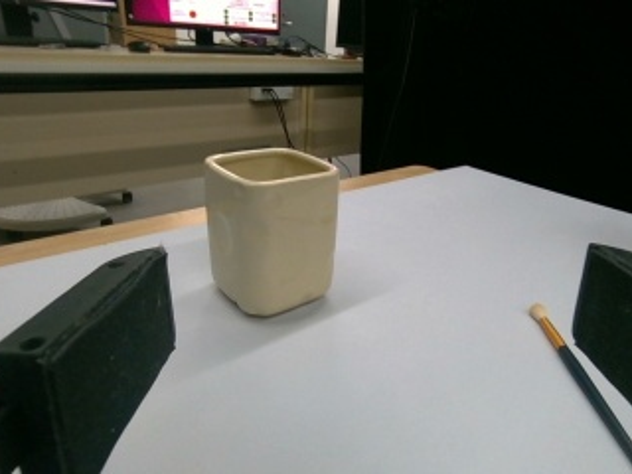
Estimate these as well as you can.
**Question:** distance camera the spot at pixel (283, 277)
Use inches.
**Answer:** 12.4 in.

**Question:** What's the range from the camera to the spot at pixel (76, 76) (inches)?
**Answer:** 38.3 in.

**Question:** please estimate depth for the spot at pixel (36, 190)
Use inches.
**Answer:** 51.0 in.

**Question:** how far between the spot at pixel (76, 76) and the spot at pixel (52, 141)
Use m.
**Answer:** 0.381 m.

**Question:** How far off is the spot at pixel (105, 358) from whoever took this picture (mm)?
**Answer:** 69 mm.

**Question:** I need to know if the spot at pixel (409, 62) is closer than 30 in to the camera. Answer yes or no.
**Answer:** No.

